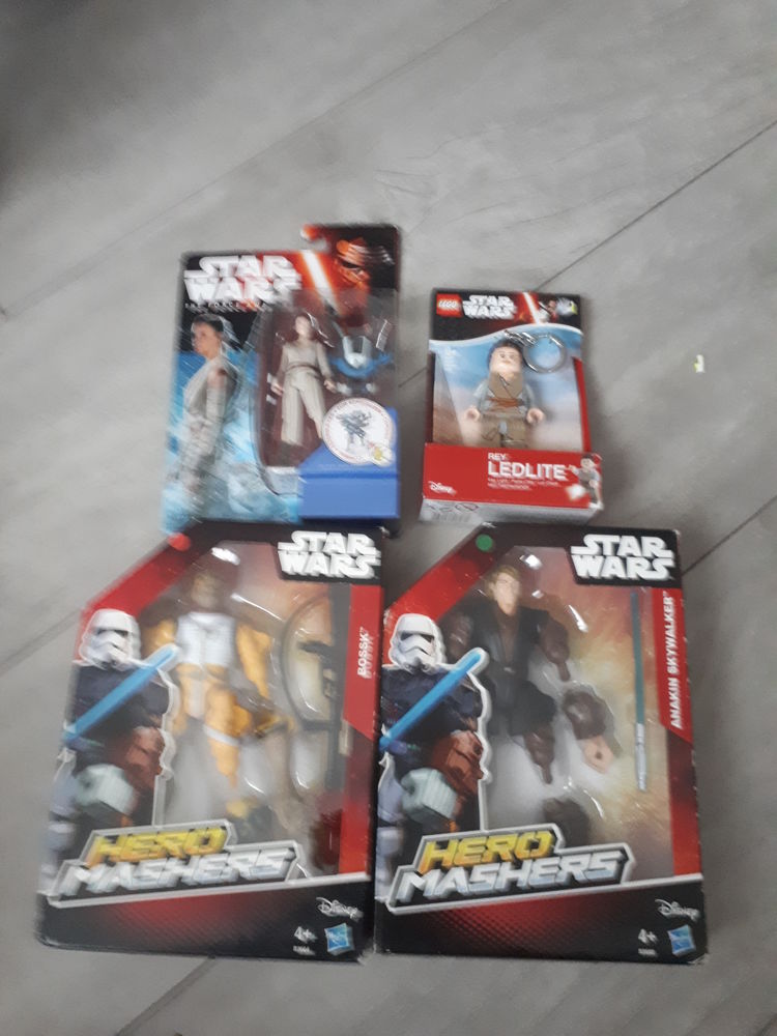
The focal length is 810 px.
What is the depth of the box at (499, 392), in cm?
48.1
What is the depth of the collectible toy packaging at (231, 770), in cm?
42.4
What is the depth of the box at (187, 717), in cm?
42.4
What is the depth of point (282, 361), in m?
0.468
